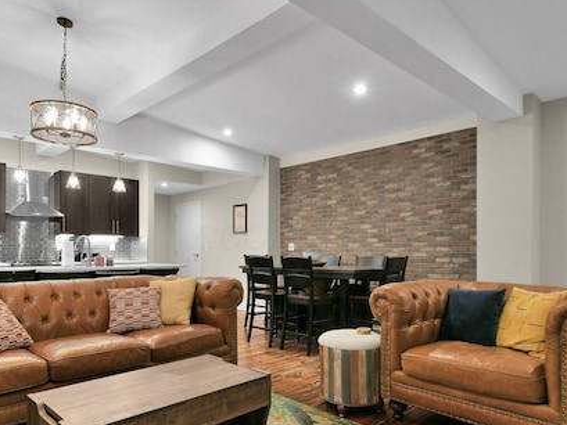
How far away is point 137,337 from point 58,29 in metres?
2.85

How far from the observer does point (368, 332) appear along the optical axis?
2.92 metres

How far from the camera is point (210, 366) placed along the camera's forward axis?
240 cm

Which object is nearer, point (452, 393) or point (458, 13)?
point (452, 393)

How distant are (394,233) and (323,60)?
259 cm

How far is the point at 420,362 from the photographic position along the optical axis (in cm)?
249

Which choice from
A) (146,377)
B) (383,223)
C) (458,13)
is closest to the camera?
(146,377)

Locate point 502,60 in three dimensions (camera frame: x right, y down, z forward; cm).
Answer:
(189, -131, 378)

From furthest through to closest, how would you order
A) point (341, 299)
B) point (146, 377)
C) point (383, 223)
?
1. point (383, 223)
2. point (341, 299)
3. point (146, 377)

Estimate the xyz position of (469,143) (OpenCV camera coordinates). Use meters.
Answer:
(2.21, -0.81, 5.14)

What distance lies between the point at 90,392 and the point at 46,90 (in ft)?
13.6

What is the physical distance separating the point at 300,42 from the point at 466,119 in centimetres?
240

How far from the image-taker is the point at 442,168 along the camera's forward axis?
5.36 metres

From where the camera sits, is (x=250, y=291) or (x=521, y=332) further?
(x=250, y=291)

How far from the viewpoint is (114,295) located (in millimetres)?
3267

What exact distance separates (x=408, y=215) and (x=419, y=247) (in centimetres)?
45

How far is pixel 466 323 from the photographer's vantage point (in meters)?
2.76

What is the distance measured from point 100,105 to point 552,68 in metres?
4.83

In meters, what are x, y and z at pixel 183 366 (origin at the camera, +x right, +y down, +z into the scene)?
(-0.57, 0.88, 2.40)

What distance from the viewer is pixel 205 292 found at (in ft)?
11.5

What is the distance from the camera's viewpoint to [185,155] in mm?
6395

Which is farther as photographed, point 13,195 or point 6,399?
point 13,195

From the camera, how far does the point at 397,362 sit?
2.63m
